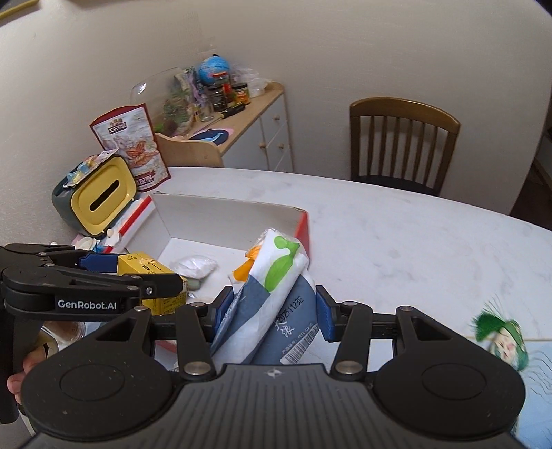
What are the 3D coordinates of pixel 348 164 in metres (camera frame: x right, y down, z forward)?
(0.372, -0.323, 1.208)

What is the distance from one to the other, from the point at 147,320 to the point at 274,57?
1.146m

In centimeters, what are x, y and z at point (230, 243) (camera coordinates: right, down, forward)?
(-7.2, 2.1, 43.7)

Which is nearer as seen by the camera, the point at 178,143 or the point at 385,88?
the point at 178,143

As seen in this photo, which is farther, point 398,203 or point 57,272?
point 398,203

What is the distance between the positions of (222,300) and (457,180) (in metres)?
1.327

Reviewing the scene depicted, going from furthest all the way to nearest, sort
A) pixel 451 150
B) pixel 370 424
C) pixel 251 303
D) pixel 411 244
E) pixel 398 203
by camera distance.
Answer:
pixel 451 150, pixel 398 203, pixel 411 244, pixel 251 303, pixel 370 424

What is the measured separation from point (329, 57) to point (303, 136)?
418 mm

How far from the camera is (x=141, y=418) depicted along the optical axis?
0.036 metres

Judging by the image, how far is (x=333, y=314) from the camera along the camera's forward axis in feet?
0.320

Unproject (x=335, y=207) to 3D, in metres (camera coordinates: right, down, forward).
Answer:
(0.119, -0.044, 0.487)

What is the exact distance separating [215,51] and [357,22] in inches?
25.14

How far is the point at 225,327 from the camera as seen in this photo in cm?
9.8

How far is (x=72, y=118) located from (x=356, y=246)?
77.2 cm

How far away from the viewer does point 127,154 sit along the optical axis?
0.549m

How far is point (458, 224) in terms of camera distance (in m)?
0.411

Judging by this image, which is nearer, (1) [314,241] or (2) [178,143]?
(1) [314,241]

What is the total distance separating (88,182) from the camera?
452 millimetres

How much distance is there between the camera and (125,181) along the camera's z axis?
0.553 metres

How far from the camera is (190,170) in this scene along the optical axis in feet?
2.171

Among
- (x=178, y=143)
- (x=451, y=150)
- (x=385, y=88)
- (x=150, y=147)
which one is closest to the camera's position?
(x=150, y=147)

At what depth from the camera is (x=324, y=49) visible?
83.8cm

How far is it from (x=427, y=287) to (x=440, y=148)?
2.684 feet
